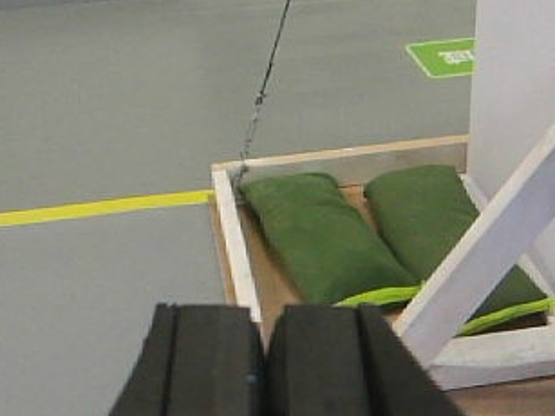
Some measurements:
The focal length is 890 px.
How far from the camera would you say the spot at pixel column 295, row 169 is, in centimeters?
about 187.6 cm

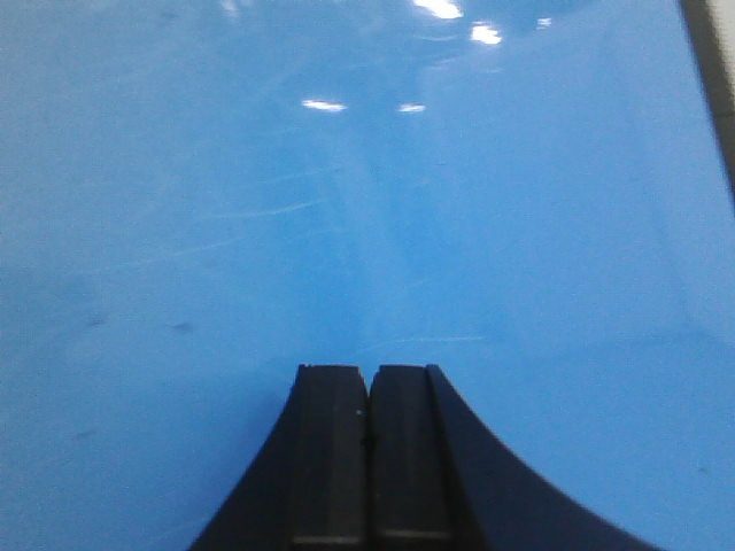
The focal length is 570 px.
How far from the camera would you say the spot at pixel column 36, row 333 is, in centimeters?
about 13.7 cm

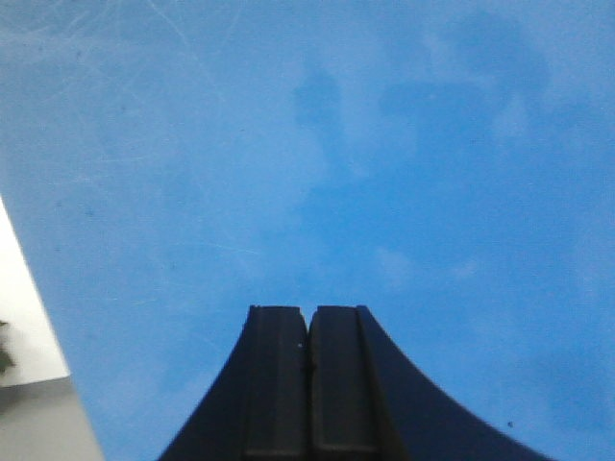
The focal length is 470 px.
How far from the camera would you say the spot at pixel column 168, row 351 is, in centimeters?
about 23.4 cm

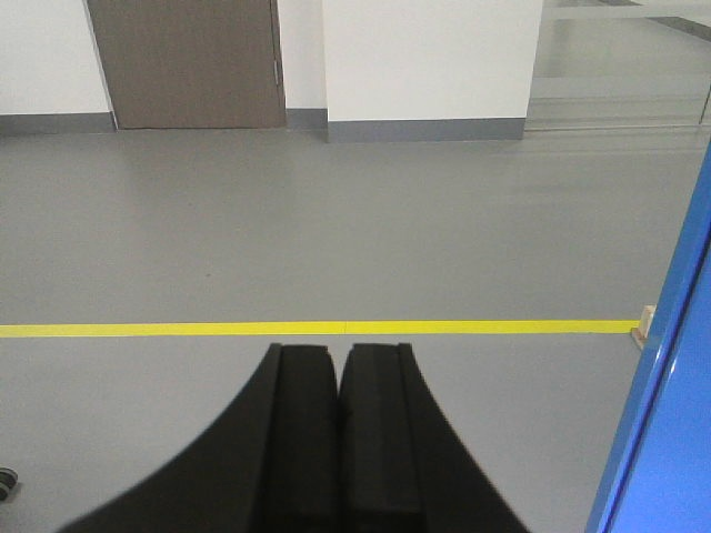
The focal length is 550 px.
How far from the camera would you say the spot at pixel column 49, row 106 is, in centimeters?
about 292.5 cm

